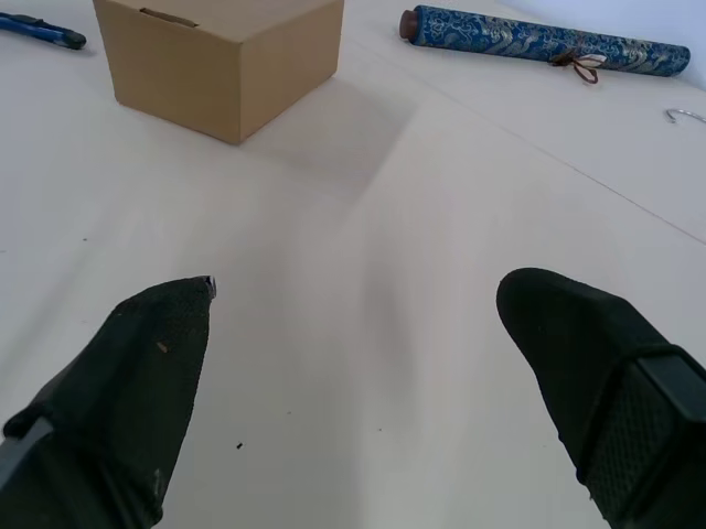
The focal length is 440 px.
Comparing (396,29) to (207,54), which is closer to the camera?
(207,54)

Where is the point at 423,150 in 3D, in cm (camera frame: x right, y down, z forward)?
(5.5, -8.0, 31.0)

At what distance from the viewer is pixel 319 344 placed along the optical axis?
0.177 metres

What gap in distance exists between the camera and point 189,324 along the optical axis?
0.272ft

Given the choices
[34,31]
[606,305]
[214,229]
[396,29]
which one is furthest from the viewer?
[396,29]

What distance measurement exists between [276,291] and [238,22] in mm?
152

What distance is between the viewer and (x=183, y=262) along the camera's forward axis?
194mm

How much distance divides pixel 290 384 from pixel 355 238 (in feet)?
0.299

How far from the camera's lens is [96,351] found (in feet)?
0.205

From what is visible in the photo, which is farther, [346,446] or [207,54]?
[207,54]

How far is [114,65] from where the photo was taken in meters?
0.251

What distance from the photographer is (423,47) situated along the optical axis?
1.557ft

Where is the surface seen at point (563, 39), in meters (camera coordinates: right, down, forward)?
(0.243, -0.249, 0.478)

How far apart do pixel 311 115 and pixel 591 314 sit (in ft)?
0.920

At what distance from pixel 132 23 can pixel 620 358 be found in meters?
0.266

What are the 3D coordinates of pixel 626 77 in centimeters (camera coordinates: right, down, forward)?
(34.4, -22.6, 52.4)

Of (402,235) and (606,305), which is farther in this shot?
(402,235)

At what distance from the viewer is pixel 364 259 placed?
0.713 ft

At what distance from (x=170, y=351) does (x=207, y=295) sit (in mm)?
22

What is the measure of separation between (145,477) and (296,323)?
11.8 cm

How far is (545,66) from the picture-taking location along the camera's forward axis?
0.498m

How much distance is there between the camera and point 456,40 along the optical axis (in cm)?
45.2

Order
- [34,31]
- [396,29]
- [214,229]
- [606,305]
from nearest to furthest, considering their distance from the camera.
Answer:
[606,305]
[214,229]
[34,31]
[396,29]
